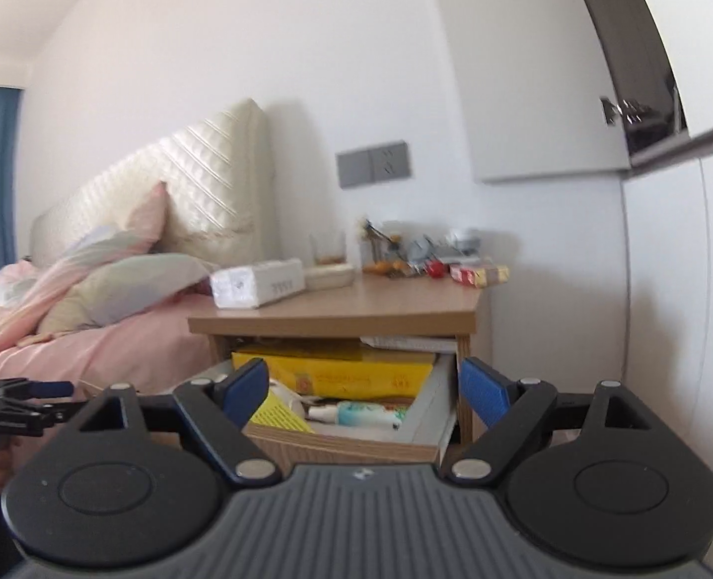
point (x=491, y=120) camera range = 677 mm
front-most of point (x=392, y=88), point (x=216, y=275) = Point (x=216, y=275)
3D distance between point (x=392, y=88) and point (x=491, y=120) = 246 mm
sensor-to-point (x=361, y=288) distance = 589 mm
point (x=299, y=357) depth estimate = 460 mm
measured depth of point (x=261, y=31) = 860 mm
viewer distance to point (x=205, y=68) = 953 mm
